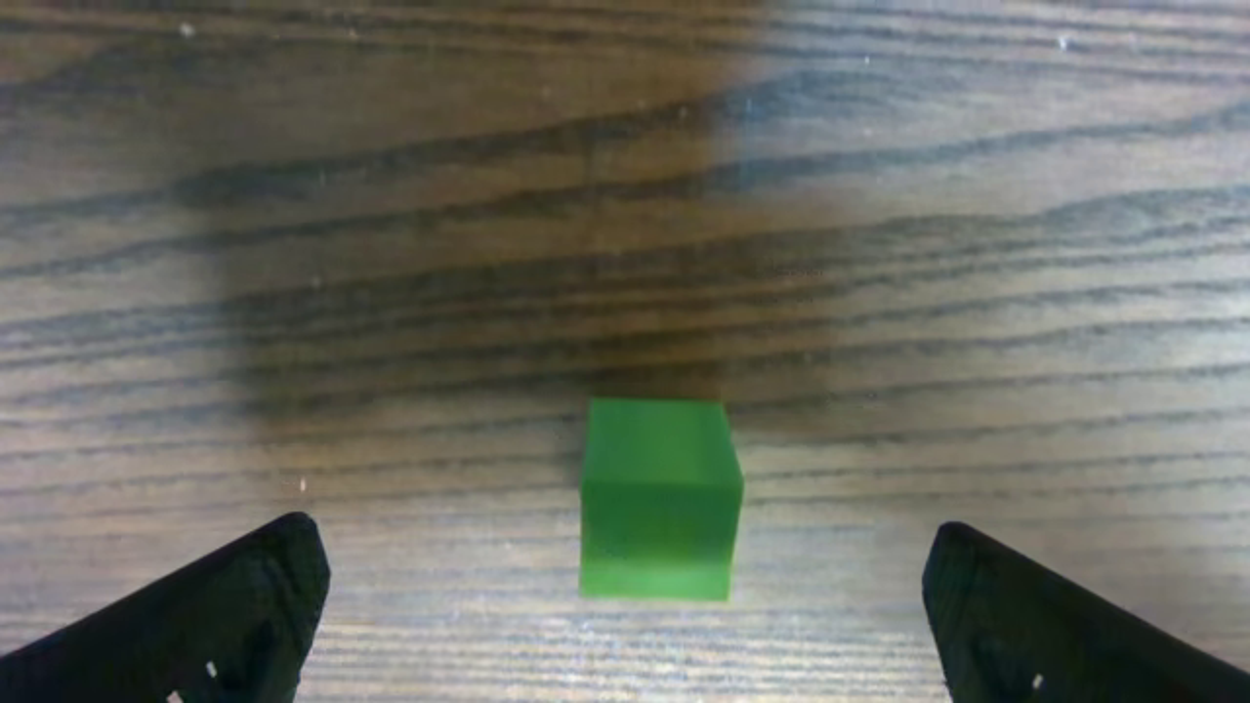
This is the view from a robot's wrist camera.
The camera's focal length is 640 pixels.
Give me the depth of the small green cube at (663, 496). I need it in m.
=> 0.101 m.
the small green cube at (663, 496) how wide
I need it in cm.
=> 2.5 cm.
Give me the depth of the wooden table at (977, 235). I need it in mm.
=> 110 mm.
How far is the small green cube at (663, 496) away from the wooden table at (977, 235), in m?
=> 0.071 m.
